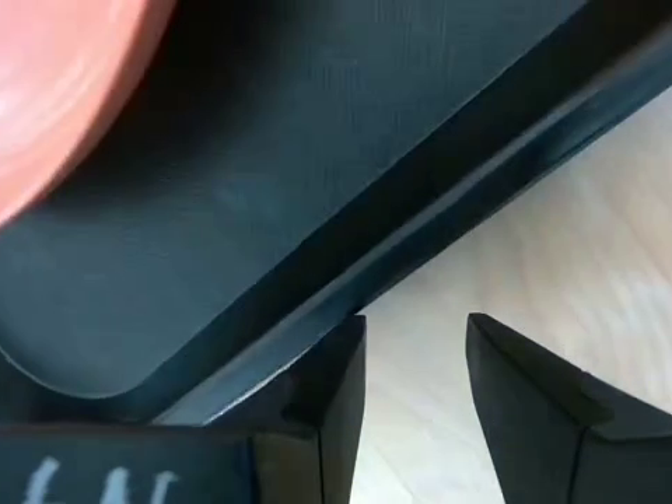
**How far do you reckon the spot at (x=669, y=293) is from the spot at (x=569, y=129) (centimeters)?**
4.2cm

**What distance is the spot at (x=352, y=182) from the camera at (centimeters)?**
11.8cm

**The spot at (x=179, y=434) and the spot at (x=669, y=293): which one is nearer to the camera?**
the spot at (x=179, y=434)

**For the log: distance between the spot at (x=550, y=84) and the spot at (x=179, y=434) (centimeters)?**
10.0cm

**Report the depth value at the spot at (x=550, y=84). I need it in centimeters.**
9.7cm

**Find out if the spot at (x=87, y=241) is farther than 27cm from the camera
Write 1 for yes and 0 for no.**
0

